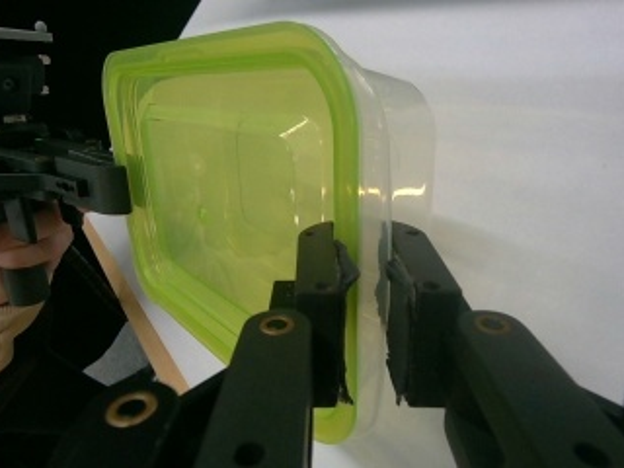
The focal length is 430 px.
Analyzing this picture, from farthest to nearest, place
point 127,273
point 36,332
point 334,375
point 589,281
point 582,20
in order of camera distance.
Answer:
point 36,332
point 127,273
point 582,20
point 589,281
point 334,375

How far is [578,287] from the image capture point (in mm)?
138

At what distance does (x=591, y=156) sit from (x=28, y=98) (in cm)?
28.5

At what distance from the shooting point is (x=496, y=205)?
16.8 centimetres

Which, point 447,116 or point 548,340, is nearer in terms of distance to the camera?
point 548,340

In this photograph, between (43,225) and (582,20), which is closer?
(582,20)

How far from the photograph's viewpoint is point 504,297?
0.153 m

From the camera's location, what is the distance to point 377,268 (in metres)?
0.096

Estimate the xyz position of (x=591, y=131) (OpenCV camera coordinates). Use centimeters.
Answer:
(10.3, -3.8, 15.3)

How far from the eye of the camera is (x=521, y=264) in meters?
0.153

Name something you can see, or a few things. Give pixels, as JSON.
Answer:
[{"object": "container", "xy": [242, 176]}]

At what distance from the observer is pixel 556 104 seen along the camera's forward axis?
165 millimetres

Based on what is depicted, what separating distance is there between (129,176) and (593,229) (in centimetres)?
21.4

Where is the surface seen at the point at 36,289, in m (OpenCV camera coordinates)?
(-0.178, 0.036, 0.277)

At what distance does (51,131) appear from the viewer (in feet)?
0.847

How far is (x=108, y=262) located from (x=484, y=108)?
1.169 ft

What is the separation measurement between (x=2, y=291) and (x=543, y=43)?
1.131 ft

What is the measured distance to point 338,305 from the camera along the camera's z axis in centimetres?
7.5
